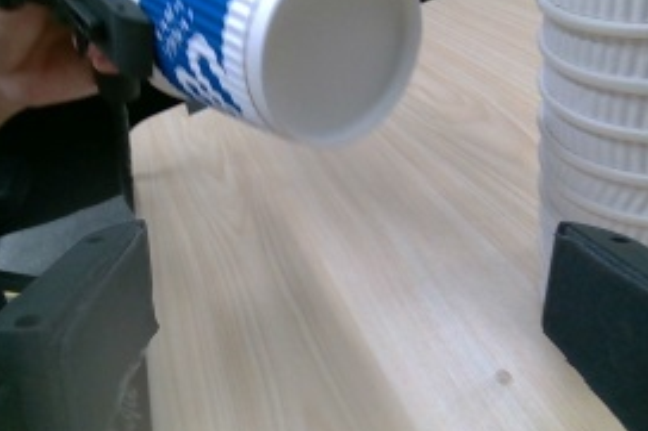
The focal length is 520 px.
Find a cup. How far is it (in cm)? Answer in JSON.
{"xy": [282, 10], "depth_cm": 12.7}
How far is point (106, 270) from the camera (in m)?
0.079
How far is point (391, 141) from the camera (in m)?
0.363
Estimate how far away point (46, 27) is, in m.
0.258
